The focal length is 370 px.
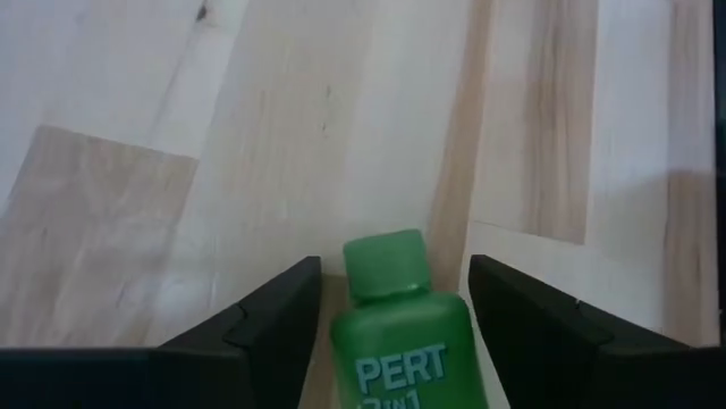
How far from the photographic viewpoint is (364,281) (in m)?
0.09

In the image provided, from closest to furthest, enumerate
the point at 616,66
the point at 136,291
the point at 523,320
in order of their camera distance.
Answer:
1. the point at 523,320
2. the point at 136,291
3. the point at 616,66

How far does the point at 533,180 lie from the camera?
0.12m

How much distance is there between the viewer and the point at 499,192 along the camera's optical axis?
0.399ft

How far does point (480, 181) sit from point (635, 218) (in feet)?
0.20

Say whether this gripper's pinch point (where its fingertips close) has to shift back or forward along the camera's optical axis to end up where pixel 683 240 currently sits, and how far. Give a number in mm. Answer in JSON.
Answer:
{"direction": "forward", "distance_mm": 21}

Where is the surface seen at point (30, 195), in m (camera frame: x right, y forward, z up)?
(-0.090, 0.098, 0.003)

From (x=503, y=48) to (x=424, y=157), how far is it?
2.13 inches

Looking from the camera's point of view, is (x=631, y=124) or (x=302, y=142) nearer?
(x=302, y=142)

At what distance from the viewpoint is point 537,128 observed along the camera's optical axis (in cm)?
12.9

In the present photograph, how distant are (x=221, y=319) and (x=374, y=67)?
0.305ft

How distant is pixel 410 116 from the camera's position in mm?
122

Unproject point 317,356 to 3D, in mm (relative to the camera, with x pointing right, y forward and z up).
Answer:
(-14, 103, -41)

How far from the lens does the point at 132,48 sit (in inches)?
4.36

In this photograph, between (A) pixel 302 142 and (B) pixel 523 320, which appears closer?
(B) pixel 523 320

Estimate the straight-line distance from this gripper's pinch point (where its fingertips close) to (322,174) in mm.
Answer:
38

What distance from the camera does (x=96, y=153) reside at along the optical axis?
0.338 ft

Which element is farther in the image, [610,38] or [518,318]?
[610,38]

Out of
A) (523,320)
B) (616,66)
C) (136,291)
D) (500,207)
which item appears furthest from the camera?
(616,66)

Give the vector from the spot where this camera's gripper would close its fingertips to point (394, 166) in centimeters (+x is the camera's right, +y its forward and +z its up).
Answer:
(-0.1, 0.8, 3.2)

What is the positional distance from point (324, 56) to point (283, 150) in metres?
0.04

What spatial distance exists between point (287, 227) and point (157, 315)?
4.1 cm

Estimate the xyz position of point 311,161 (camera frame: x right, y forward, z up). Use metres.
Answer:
(-0.017, 0.113, 0.014)

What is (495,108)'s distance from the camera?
0.420ft

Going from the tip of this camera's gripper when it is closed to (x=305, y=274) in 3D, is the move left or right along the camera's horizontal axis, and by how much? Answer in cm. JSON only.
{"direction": "left", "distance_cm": 2.5}

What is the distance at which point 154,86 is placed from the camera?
11.0cm

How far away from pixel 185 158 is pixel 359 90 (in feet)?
0.19
